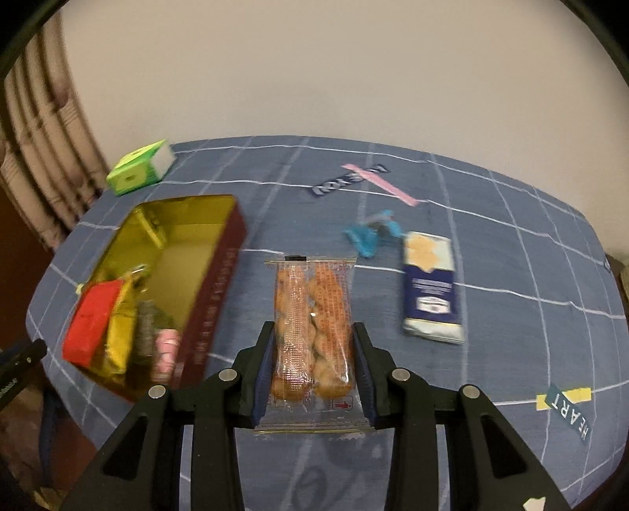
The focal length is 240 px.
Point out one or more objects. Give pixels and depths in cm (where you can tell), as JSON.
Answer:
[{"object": "green tissue pack", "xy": [140, 167], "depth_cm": 35.7}, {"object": "red packet", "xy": [92, 318]}, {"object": "small blue wrapper", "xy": [372, 236], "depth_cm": 24.8}, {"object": "gold tin box", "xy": [220, 252], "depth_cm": 22.0}]

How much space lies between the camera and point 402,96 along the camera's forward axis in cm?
32.8

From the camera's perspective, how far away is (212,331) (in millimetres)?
205

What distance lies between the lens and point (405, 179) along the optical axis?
33.6cm

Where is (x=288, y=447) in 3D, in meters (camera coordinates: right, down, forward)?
(-0.019, 0.141, 0.151)

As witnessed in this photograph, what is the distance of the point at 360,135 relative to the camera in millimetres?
410

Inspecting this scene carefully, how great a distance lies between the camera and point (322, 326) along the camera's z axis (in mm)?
109

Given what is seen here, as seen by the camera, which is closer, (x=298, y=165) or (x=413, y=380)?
(x=413, y=380)

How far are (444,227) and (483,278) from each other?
0.08 m

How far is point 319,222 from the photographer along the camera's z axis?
290 mm

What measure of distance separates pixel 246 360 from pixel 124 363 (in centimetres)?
13.6

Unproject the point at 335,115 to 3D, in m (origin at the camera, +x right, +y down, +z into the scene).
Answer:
(0.042, -0.286, 0.394)

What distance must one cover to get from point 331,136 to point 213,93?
11.17 inches

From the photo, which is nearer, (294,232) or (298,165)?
(294,232)

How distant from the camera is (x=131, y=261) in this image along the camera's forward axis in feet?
0.89

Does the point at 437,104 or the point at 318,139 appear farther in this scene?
the point at 318,139

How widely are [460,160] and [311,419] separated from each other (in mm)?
490

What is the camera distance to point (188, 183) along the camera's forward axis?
1.223 feet
